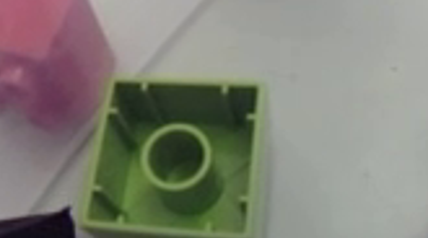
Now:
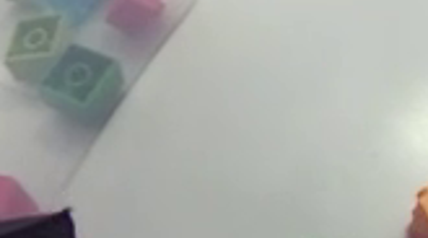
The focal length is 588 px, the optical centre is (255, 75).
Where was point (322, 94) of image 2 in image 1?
out of view
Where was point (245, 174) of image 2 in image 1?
out of view
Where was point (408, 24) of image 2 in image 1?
out of view
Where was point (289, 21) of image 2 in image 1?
out of view
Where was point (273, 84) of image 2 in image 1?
out of view
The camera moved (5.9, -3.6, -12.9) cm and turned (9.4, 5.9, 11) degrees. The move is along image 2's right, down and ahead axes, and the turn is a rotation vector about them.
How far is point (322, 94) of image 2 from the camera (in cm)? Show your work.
Match in image 1: out of view, so can't triangulate
Estimated depth ≈ 29.1 cm
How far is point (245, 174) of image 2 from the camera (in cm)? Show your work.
Match in image 1: out of view, so can't triangulate
Estimated depth ≈ 26.8 cm
